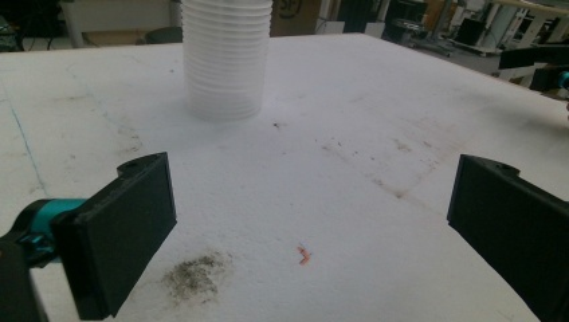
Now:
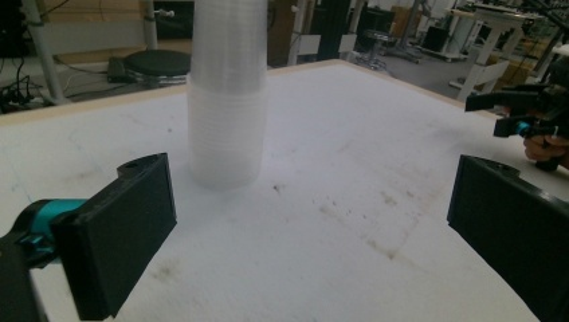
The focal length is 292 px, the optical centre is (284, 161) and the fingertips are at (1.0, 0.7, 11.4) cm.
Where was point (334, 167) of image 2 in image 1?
[344, 114]
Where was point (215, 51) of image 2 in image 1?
out of view
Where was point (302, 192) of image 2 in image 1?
[305, 131]
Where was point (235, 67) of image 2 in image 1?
out of view
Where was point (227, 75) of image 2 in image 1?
out of view
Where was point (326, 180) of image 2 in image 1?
[333, 124]
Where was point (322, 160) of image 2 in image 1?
[331, 107]
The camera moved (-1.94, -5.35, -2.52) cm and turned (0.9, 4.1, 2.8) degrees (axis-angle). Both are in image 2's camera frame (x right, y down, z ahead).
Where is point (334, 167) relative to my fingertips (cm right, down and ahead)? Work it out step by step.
Match in image 1: (344, 114)
Lens distortion: small
With the camera's turn undone = (344, 114) rotated by (-0.9, -4.1, -2.8) degrees = (320, 117)
Disparity in y = 117 - 167 = -50 px
Pixels from centre = 117 - 161 = -44 px
Depth = (focal length · move down - pixels from centre · move ahead) / disparity = (292 · (-5.35) - (-44) · (-2.52)) / (-50) = (-1562.2 - 110.88) / (-50) = -1673.08 / (-50) = 33.5 cm
Right of the camera = (x - centre x) · depth / focal length = (334 - 284) · 33.5 / 292 = 5.7 cm
Down from the camera = (y - centre y) · depth / focal length = (167 - 161) · 33.5 / 292 = 0.7 cm
Offset = (right, down, depth) - fingertips = (5.7, 0.7, 33.5) - (1.0, 0.7, 11.4) = (4.7, 0.0, 22.1) cm
Between the fingers? no
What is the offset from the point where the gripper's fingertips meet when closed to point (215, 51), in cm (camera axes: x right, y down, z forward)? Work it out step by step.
Match in image 1: out of view, so can't triangulate
Depth ≈ 21.2 cm
Right of the camera = (x - centre x) · depth / focal length = (215 - 284) · 21.2 / 292 = -5.0 cm
Down from the camera = (y - centre y) · depth / focal length = (51 - 161) · 21.2 / 292 = -8.0 cm
Offset = (right, down, depth) - fingertips = (-5.0, -8.0, 21.2) - (1.0, 0.7, 11.4) = (-6.0, -8.7, 9.8) cm
Between the fingers? no
